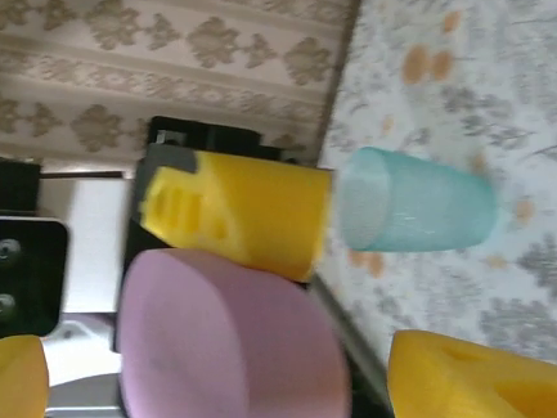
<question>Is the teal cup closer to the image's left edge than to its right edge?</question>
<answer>No.</answer>
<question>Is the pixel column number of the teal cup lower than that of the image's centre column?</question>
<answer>No.</answer>
